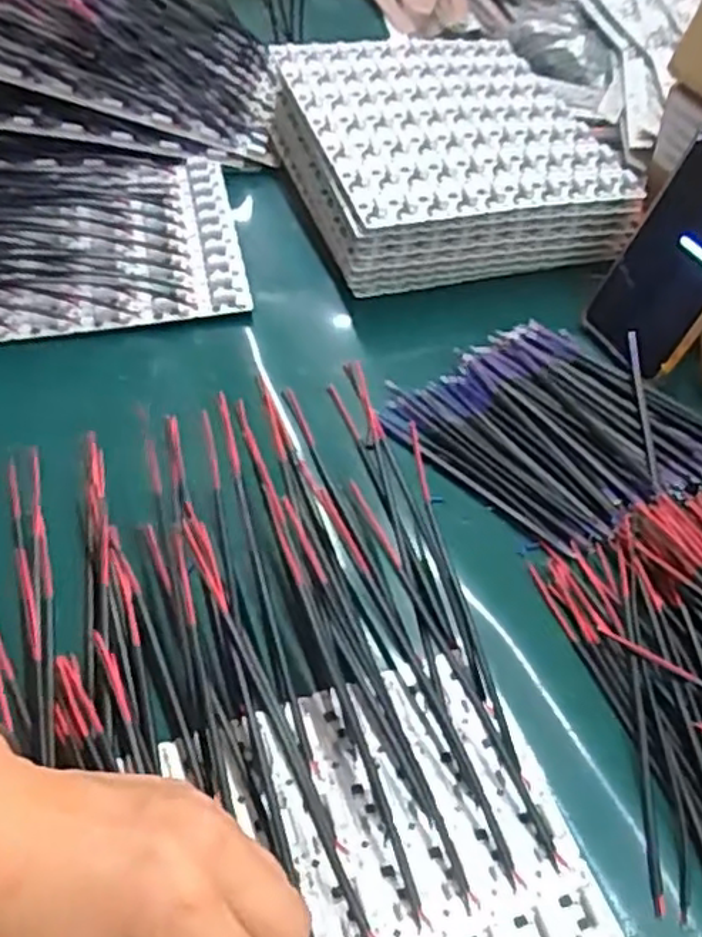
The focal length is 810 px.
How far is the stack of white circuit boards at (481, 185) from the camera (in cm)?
59.5
